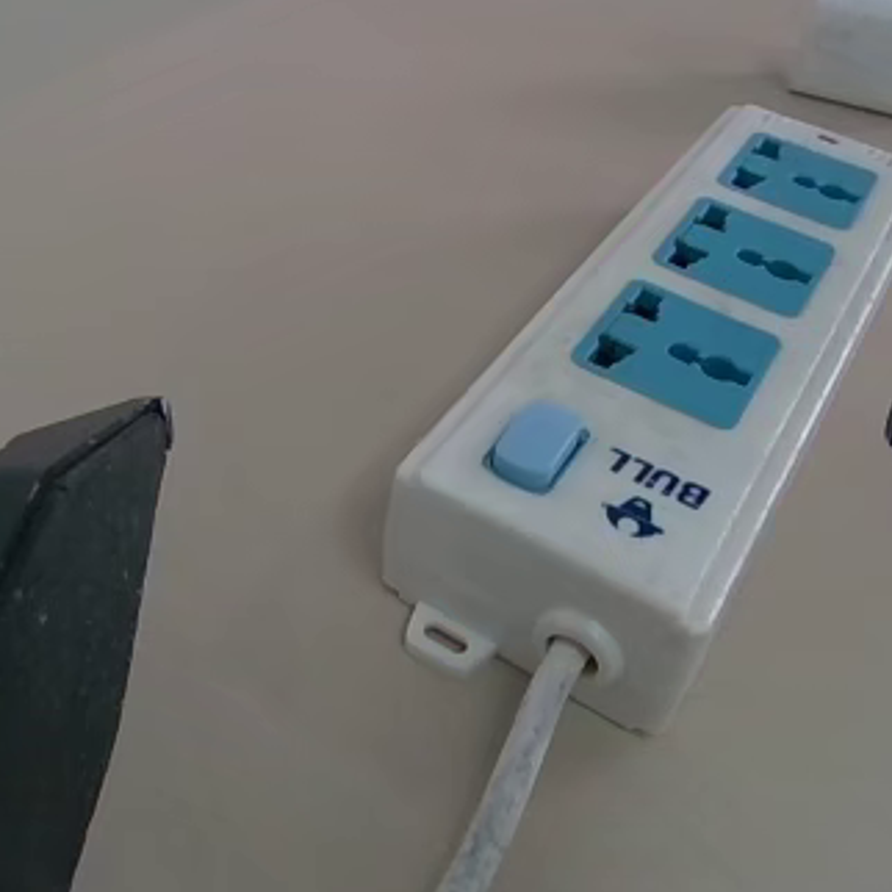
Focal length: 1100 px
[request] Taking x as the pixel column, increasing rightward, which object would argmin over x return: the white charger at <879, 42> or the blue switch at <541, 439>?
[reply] the blue switch
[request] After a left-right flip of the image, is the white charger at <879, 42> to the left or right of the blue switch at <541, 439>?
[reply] left
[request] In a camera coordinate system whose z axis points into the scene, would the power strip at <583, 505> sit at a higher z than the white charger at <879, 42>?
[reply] no
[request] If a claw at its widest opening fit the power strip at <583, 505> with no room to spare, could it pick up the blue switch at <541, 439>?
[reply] yes
